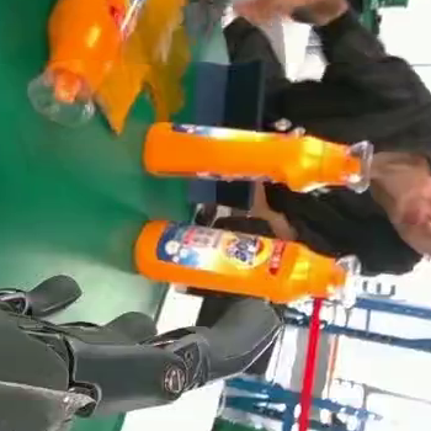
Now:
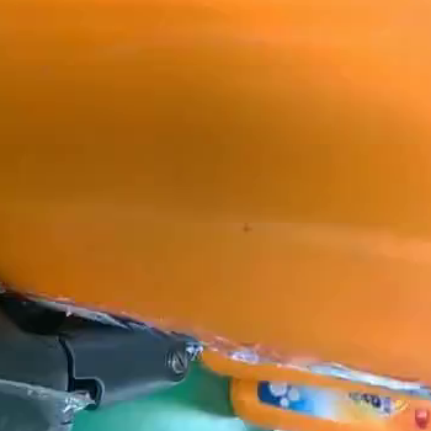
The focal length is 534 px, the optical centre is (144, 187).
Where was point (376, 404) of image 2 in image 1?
[243, 259]
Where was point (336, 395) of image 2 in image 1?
[215, 252]
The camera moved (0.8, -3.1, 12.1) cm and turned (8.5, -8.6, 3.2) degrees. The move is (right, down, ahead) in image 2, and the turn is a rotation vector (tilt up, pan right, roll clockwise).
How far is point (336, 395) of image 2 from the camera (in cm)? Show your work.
Match in image 1: (215, 252)
Lens distortion: small
Corrected for the turn = (215, 252) rotated by (-8.5, 8.6, -3.2) degrees = (309, 331)
Shift in y = 331 - 395 = -64 px
Pixels from centre = 331 - 187 = 144 px
Depth = (focal length * move down - pixels from centre * move ahead) / shift = (534 * (-3.1) - 144 * 12.1) / (-64) = (-1655.4 - 1742.4) / (-64) = -3397.8 / (-64) = 53.1 cm
